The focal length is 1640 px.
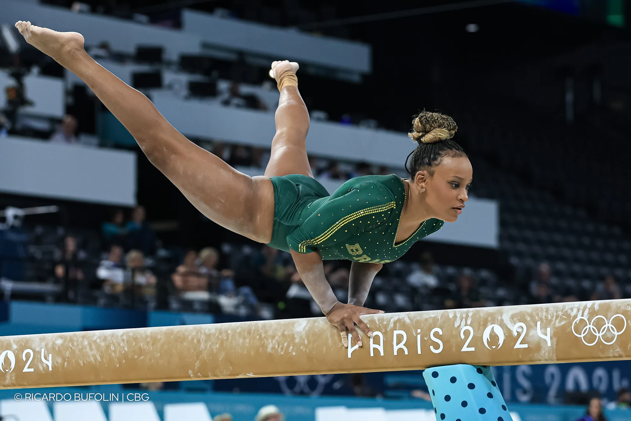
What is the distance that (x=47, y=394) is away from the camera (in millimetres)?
11502

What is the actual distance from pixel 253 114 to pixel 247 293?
6920 mm

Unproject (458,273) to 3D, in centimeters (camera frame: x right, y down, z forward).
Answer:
(213, 95, 2454)

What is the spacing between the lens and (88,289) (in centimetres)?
1570

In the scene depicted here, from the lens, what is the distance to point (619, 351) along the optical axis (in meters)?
5.12

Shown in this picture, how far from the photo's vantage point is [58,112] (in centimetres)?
2064

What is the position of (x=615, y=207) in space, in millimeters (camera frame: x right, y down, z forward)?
(6172, -71, 33800)

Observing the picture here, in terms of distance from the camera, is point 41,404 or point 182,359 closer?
point 182,359

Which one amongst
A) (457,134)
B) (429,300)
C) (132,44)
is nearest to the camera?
(429,300)

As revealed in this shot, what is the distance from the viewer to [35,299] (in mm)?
15300

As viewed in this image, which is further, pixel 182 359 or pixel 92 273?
pixel 92 273

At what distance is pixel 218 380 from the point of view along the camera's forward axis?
16.6 m

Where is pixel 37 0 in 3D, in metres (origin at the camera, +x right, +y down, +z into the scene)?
(-4.04, -3.05, 23.86)

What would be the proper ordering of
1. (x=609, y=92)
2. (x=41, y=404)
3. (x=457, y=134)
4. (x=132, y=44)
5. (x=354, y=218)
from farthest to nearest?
(x=609, y=92) > (x=457, y=134) > (x=132, y=44) > (x=41, y=404) > (x=354, y=218)

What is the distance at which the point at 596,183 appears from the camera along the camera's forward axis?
34.7m

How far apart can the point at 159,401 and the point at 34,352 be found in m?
6.57

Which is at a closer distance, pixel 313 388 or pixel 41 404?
pixel 41 404

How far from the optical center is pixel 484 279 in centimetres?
2505

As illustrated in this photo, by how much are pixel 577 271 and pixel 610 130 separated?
416 inches

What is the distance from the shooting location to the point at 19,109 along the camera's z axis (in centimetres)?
1973

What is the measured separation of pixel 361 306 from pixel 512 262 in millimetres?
21749

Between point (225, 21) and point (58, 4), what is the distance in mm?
3211

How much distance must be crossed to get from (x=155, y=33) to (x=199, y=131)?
258 cm
